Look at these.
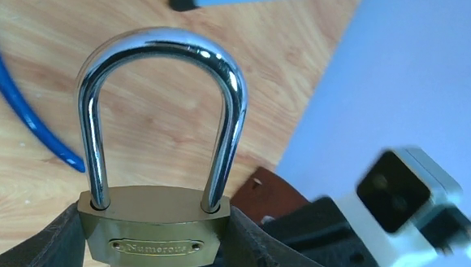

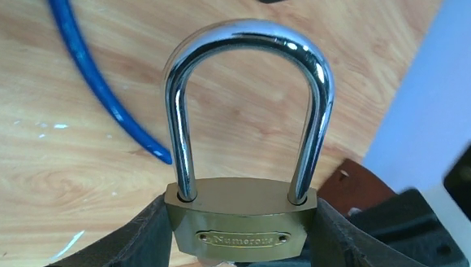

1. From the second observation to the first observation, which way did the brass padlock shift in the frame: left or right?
Left.
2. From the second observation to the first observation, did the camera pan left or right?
Right.
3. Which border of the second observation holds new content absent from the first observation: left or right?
Left.
